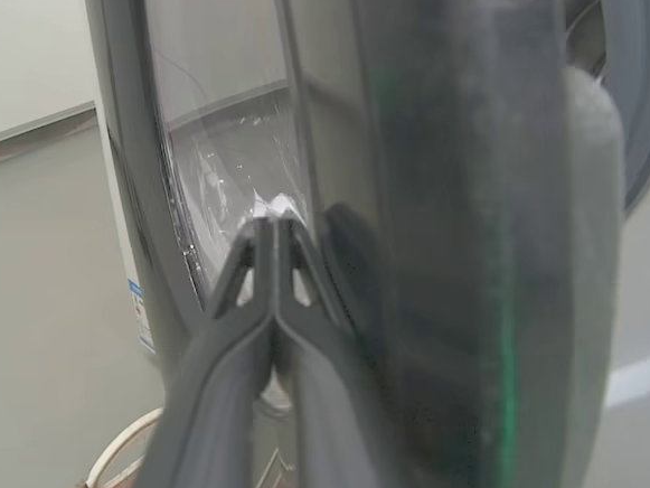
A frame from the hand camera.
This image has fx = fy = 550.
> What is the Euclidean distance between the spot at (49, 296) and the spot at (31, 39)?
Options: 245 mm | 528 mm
528 mm
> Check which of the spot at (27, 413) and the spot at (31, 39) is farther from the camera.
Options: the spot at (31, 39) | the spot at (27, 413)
the spot at (31, 39)
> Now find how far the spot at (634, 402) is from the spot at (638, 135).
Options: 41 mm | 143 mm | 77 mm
143 mm
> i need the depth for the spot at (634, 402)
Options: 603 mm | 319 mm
319 mm
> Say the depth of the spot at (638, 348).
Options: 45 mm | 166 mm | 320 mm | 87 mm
320 mm
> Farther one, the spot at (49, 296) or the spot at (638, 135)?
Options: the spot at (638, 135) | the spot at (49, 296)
the spot at (49, 296)
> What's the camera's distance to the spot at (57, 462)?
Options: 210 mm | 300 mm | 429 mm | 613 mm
613 mm
